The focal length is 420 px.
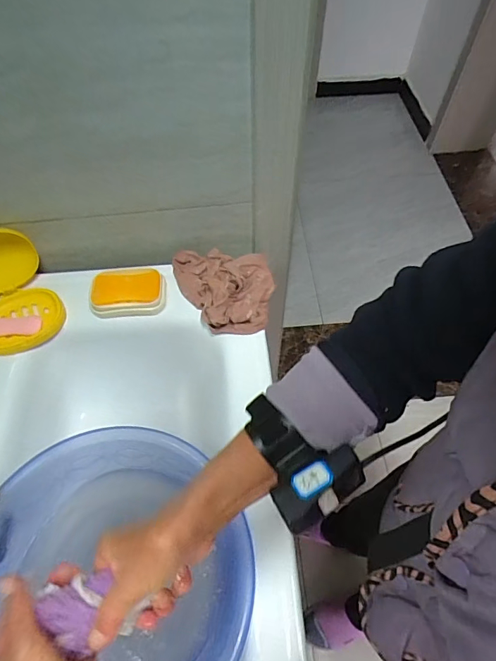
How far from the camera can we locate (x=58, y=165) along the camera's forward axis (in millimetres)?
574

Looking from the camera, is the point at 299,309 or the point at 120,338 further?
the point at 299,309

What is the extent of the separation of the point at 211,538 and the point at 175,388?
0.369 m

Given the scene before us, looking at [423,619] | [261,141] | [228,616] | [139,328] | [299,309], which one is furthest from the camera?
[299,309]

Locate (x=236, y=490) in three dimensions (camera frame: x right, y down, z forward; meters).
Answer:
(-0.009, 0.124, 0.325)

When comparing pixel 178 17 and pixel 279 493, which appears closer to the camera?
pixel 279 493

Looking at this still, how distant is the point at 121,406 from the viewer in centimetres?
68.1

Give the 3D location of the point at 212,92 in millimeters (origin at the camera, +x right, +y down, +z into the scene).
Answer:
(-44, -293, 517)

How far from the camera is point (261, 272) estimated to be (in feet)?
2.206

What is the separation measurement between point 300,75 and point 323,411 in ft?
1.471

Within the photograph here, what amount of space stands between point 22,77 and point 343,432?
0.522m

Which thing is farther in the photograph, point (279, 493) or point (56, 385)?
point (56, 385)

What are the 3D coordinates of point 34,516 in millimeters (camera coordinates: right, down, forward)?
(-288, 251, 565)

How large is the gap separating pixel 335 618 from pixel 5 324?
39.78 inches

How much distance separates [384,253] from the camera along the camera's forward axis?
1747 millimetres

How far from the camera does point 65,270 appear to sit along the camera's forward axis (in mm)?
726

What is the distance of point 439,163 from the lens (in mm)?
1989

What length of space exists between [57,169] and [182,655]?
0.641 metres

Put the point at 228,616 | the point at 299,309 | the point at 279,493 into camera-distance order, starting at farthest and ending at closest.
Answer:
the point at 299,309 → the point at 228,616 → the point at 279,493

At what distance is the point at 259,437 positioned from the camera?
1.074 ft

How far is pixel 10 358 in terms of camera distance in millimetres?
636

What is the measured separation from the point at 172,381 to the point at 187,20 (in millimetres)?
479

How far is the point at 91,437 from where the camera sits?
22.24 inches
